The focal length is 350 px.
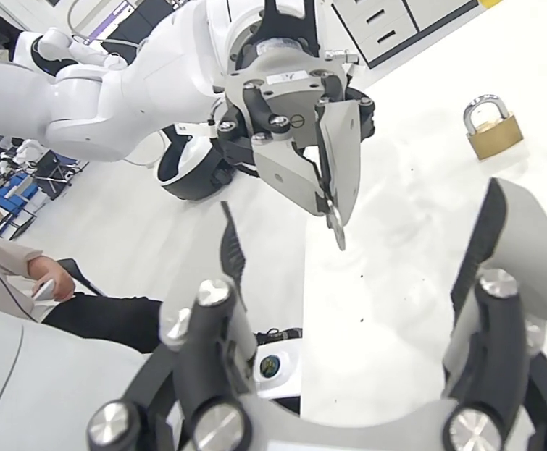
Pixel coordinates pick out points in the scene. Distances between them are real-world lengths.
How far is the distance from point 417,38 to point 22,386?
2.169 metres

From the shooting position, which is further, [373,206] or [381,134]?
[381,134]

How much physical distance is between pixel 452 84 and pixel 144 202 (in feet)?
10.570

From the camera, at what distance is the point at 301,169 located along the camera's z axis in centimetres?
17.1

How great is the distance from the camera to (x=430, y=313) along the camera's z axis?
0.256 m

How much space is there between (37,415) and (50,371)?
1.65 inches

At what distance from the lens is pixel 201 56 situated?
33.0 centimetres

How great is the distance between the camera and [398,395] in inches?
9.63

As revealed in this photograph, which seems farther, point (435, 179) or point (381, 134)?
point (381, 134)

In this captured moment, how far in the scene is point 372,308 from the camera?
30.1 centimetres

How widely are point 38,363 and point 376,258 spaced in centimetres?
34.1

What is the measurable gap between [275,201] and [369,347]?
173.5cm

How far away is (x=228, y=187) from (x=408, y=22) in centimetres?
156.4

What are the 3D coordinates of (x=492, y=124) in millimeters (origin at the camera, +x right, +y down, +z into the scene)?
(194, -90, 270)

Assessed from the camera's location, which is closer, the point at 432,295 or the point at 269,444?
the point at 269,444

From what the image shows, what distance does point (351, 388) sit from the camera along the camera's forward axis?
0.910ft

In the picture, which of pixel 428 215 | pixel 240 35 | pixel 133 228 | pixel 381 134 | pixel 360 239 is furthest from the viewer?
pixel 133 228

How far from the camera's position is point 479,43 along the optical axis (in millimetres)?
390

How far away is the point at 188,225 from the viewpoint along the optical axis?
7.881 feet

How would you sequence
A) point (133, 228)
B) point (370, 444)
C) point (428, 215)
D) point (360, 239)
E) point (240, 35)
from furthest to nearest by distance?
point (133, 228)
point (360, 239)
point (428, 215)
point (240, 35)
point (370, 444)

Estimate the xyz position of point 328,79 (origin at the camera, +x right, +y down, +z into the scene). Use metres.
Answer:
(0.033, -0.085, 0.190)

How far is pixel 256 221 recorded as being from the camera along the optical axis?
2.022m

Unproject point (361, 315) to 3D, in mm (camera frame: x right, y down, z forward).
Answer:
(81, 79, 306)
